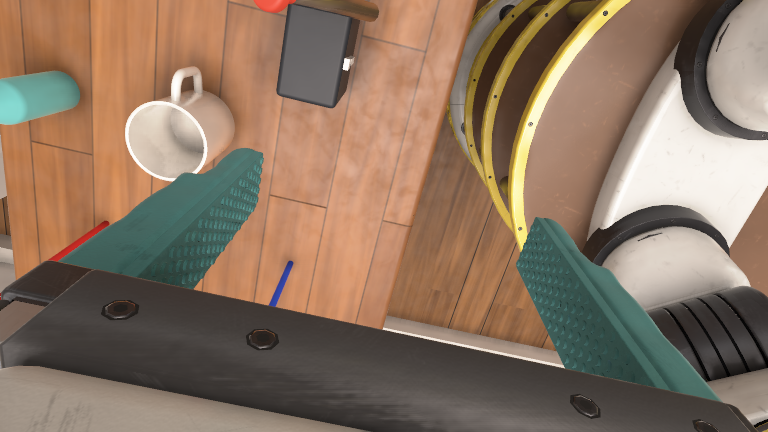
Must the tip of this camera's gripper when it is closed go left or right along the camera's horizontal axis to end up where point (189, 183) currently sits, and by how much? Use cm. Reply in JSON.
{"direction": "left", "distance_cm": 6.2}

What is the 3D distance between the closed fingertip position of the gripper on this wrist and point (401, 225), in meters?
0.535

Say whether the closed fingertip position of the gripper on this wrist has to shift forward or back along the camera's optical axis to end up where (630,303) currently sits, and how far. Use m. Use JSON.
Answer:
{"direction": "back", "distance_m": 0.055}

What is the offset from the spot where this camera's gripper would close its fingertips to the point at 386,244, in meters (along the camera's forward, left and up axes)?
(0.549, 0.001, -0.048)

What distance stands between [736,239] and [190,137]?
787mm

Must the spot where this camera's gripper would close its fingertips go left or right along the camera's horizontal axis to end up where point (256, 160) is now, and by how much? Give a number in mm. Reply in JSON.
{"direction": "left", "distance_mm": 52}

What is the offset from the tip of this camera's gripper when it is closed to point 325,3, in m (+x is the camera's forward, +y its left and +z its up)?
(0.244, 0.060, 0.199)

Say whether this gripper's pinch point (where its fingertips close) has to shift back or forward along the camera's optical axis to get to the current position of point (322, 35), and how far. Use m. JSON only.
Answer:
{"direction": "forward", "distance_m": 0.304}

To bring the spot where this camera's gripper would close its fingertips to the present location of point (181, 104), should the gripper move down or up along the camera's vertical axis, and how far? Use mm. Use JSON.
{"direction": "up", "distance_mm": 133}

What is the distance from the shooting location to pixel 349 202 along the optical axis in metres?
0.707

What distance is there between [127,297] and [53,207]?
0.815 metres

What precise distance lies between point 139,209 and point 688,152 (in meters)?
0.600

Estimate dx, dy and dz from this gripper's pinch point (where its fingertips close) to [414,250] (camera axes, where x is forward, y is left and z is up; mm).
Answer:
(1474, -107, -128)

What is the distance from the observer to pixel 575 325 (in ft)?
0.443

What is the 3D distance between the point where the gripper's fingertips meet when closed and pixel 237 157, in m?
0.064

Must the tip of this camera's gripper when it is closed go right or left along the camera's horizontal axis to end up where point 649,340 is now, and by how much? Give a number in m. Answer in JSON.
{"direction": "right", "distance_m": 0.062}

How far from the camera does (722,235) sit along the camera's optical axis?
548 millimetres

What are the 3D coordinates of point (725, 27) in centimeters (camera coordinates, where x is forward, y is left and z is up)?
(46.1, -34.7, 19.1)

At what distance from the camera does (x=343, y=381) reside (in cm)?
6.3

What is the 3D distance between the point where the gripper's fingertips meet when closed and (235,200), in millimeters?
64
